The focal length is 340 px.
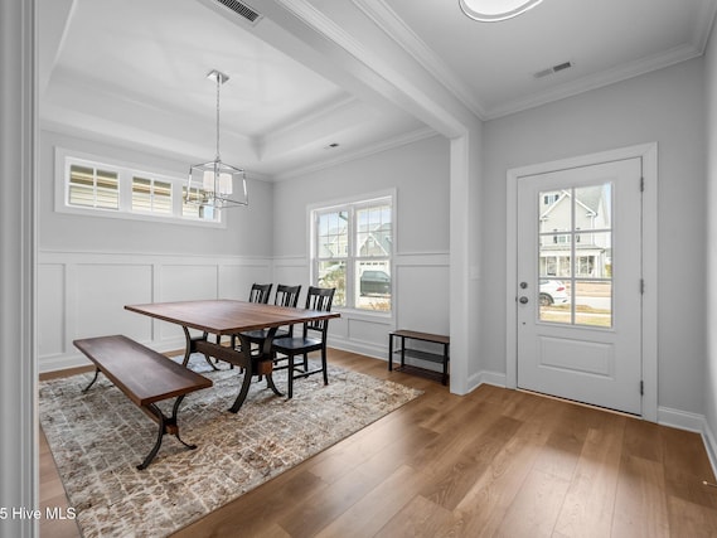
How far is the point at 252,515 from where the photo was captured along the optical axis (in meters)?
1.60

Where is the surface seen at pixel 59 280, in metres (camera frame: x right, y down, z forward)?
(-3.34, 0.13, 3.84)

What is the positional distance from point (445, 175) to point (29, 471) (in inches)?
146

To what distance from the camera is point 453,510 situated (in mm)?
1614

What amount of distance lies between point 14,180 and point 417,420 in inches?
101

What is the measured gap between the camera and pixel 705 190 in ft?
7.46

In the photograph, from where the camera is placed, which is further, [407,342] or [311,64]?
[407,342]

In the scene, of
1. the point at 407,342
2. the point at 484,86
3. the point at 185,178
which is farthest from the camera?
the point at 185,178

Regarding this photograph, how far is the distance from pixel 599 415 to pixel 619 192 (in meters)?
1.76

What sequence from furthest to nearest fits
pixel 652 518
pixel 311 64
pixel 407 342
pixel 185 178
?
pixel 185 178 → pixel 407 342 → pixel 311 64 → pixel 652 518

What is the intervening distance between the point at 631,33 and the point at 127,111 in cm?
463

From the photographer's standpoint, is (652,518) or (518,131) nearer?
(652,518)

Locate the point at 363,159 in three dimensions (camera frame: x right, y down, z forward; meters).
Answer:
(0.07, -1.46, 4.50)

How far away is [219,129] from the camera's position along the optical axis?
4500 millimetres

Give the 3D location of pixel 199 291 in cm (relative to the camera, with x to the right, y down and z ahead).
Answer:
(-231, 33, 496)

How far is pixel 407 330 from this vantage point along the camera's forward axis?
3962mm

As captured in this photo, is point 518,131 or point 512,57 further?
point 518,131

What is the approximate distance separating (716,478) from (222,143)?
5.43 metres

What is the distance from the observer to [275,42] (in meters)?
2.03

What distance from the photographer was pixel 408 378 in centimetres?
350

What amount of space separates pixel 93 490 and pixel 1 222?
164 centimetres

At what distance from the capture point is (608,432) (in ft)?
7.69

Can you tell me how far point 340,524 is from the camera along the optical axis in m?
1.54
